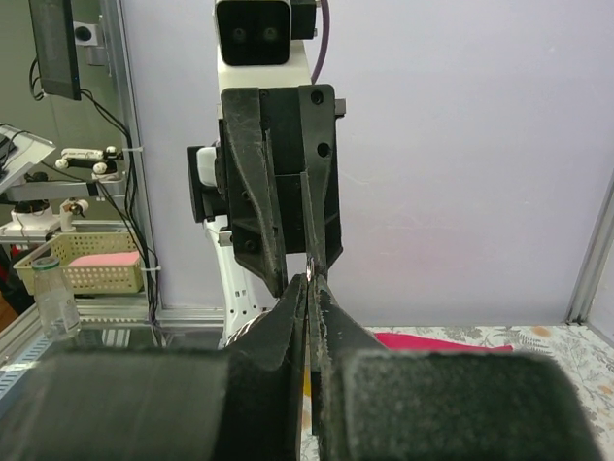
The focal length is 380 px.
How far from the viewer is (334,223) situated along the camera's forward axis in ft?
0.782

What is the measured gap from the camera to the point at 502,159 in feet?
2.587

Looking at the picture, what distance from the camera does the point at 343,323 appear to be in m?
0.094

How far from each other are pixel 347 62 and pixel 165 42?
0.333 metres

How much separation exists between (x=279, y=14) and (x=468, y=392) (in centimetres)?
22.5

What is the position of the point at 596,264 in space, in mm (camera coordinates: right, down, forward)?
(673, 78, 863)

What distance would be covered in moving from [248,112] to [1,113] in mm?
2547

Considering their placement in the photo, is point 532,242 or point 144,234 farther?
point 532,242

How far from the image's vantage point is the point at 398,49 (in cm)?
70.8

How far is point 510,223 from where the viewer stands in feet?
2.763

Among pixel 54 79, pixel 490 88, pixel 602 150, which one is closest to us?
pixel 54 79

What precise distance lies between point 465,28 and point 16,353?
1.055 meters

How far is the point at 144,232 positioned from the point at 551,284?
950mm

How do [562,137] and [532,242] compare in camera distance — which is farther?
[532,242]

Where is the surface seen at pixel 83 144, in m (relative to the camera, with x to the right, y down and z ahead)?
(-1.259, -0.483, 2.139)

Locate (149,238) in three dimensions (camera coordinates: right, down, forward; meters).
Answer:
(-0.337, 0.018, 0.813)

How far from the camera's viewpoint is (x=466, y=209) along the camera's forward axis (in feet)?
2.715

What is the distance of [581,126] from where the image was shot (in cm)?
76.8

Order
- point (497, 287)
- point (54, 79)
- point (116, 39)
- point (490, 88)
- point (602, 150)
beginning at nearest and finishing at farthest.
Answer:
point (54, 79), point (116, 39), point (490, 88), point (602, 150), point (497, 287)

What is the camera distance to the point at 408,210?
824 millimetres

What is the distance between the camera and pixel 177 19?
67.5cm

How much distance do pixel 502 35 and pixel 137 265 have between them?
3.037 feet
